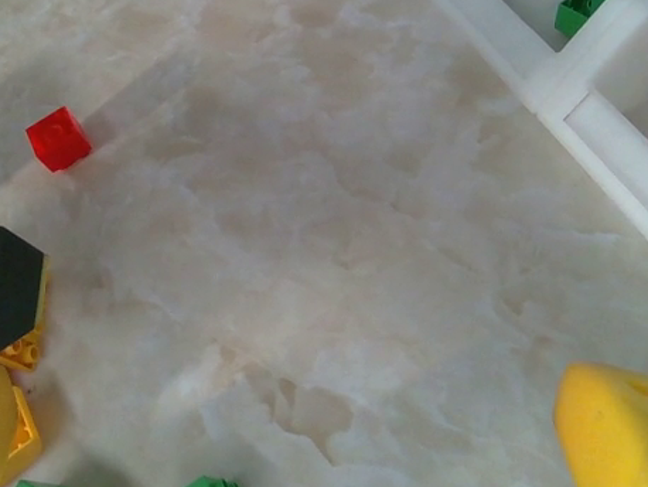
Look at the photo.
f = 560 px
the red lego located at [61, 145] camera range - 14.5 in
the red lego located at [61, 145] grasp width - 1.3 in
